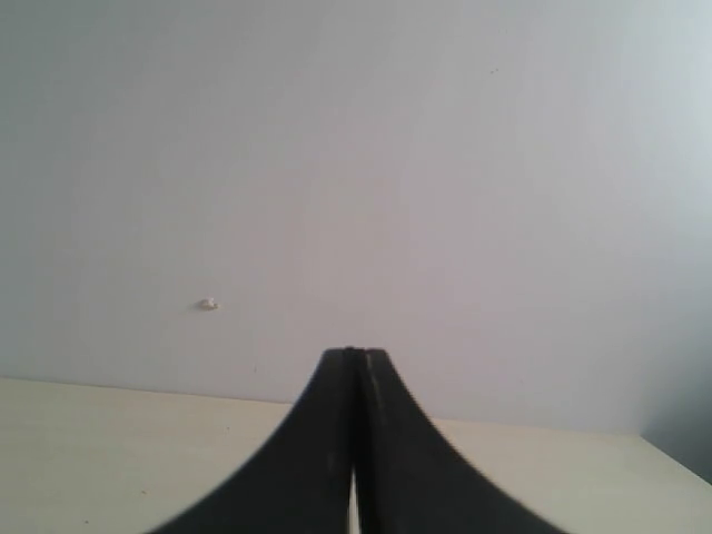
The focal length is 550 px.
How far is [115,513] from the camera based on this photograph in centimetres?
48.5

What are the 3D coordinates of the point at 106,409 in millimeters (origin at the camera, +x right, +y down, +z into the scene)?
(-285, 193, 636)

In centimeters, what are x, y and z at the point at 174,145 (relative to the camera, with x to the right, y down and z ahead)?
(-20.0, -10.7, 61.1)

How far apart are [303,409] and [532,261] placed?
77.2 centimetres

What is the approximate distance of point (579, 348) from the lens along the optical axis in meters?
0.898

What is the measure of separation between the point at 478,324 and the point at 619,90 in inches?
14.98

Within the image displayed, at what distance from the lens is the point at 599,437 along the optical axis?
0.976 metres

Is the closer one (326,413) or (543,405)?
(326,413)

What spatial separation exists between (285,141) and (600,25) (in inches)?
17.27

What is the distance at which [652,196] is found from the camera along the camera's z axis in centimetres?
83.8

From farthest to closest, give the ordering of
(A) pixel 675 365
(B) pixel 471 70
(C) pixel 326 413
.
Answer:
(A) pixel 675 365
(B) pixel 471 70
(C) pixel 326 413

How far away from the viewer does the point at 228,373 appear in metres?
0.723

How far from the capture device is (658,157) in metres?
0.816

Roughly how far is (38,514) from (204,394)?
27.4 cm

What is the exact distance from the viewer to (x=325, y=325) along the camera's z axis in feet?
2.437

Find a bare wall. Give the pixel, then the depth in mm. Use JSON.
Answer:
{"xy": [445, 167], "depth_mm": 719}

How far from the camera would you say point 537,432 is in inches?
36.30

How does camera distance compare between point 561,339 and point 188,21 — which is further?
point 561,339
